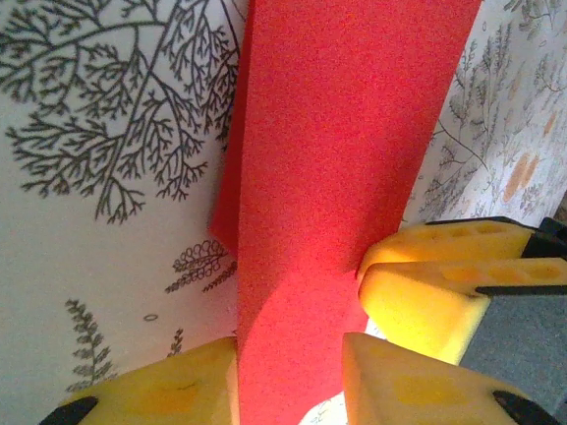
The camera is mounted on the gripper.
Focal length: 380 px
estimated 3D distance, point (110,180) to point (540,270) (centimeters): 12.1
point (139,391)/point (376,67) closer to camera: point (139,391)
d(point (139,391), point (545,345)) (centimeters): 10.4
point (545,345) distance from viewpoint (centimeters): 10.3
point (252,230) depth value (centimeters): 8.9
